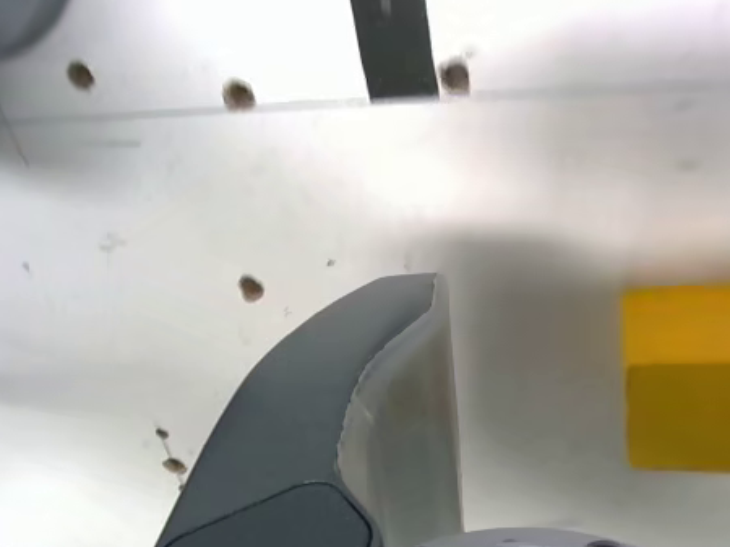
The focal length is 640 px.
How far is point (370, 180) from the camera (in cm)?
19.1
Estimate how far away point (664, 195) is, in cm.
17.7
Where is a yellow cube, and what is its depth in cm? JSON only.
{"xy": [704, 375], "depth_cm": 16.3}
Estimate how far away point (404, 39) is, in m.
0.166
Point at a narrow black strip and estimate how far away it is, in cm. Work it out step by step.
Position in the image: (391, 21)
Endpoints: (355, 27), (427, 18)
Span in the image = √((427 - 355)² + (27 - 18)²) = 73 px
Physical span ≈ 2.0 cm
Depth = focal length · physical span / span in the image = 640 · 2.0 / 73 = 17.5 cm
